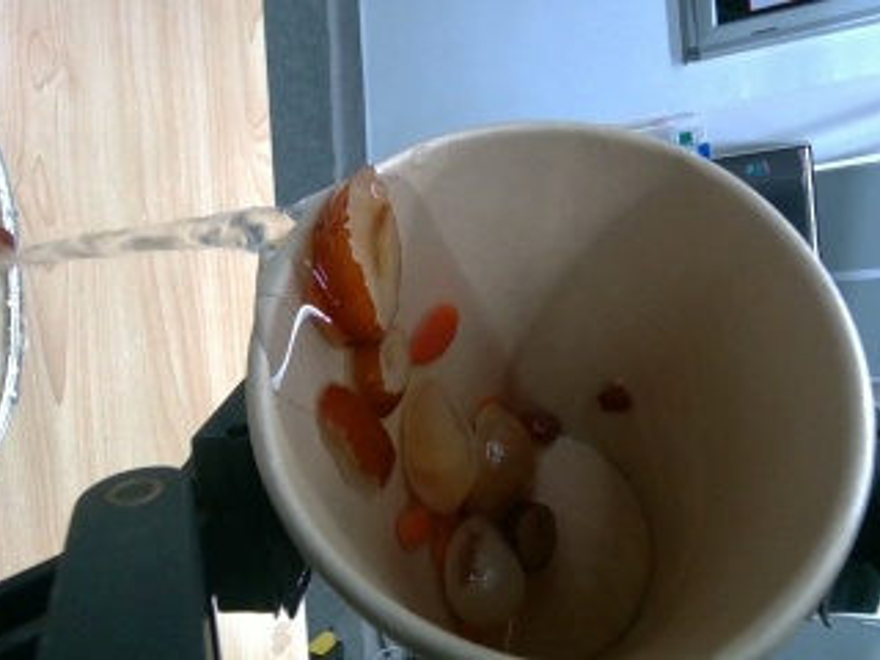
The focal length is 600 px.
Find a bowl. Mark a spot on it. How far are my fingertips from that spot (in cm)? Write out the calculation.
Where the fingertips would meet: at (521, 364), depth: about 11.2 cm
Bowl: at (636, 284), depth: about 10.5 cm
Ahead = object depth - fingertip depth = 10.5 - 11.2 = -0.7 cm
Right of the fingertips: about 2.0 cm
Down from the fingertips: about -1.4 cm
Total distance = sqrt(ahead^2 + right^2 + down^2) = sqrt((-0.7)^2 + 2.0^2 + (-1.4)^2) = 2.5 cm
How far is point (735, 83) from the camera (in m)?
1.288
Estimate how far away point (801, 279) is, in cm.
7.7
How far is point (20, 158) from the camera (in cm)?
31.2
